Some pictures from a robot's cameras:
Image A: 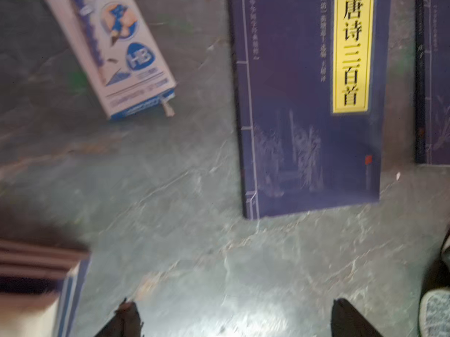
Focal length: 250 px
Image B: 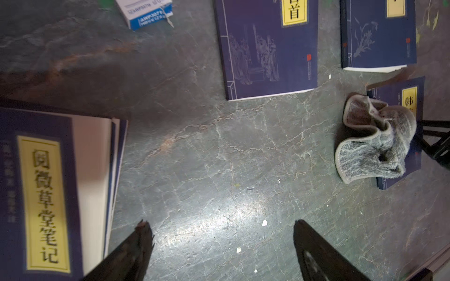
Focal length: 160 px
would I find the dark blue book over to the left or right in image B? Right.
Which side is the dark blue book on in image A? Right.
